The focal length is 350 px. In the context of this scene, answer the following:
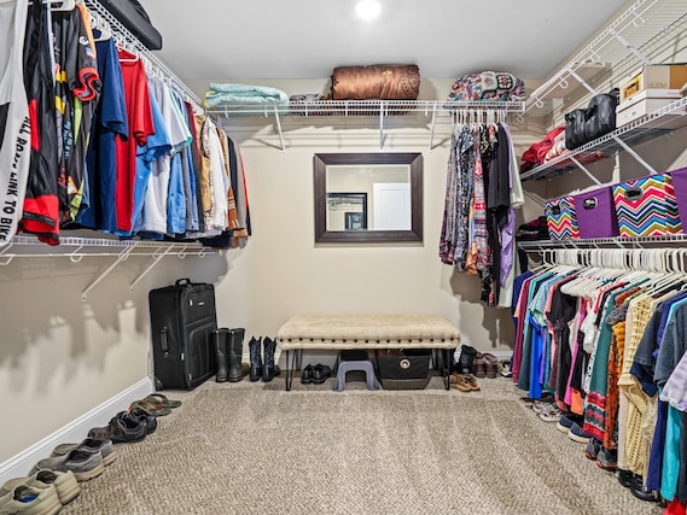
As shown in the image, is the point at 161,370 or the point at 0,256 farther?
the point at 161,370

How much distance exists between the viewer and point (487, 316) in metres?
2.87

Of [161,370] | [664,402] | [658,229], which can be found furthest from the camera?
[161,370]

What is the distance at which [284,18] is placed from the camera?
214 centimetres

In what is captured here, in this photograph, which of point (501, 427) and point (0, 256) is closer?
point (0, 256)

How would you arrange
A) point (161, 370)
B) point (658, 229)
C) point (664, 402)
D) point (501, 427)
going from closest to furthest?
1. point (664, 402)
2. point (658, 229)
3. point (501, 427)
4. point (161, 370)

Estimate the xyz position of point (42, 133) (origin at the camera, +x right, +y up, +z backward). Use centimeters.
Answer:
(-92, 38, -111)

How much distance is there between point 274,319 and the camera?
9.69 ft

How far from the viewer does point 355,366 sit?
2.44m

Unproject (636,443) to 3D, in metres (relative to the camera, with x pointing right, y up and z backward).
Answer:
(1.13, -0.71, -1.29)

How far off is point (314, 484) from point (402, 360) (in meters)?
1.06

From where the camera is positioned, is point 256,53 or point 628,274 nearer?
point 628,274

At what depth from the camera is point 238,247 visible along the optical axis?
2915mm

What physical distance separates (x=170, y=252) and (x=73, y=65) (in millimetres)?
1545

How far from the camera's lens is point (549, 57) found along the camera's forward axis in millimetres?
2507

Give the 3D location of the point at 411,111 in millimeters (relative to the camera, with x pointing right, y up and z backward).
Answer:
(549, 1177, -2790)

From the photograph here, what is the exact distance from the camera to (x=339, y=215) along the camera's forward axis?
2885 mm

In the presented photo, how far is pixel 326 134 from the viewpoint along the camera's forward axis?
290 cm

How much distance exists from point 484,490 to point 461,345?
5.01 ft

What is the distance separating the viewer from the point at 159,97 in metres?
1.69

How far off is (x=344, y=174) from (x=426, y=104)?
83 cm

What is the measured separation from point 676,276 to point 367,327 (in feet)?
5.39

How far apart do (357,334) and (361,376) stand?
1.63 ft
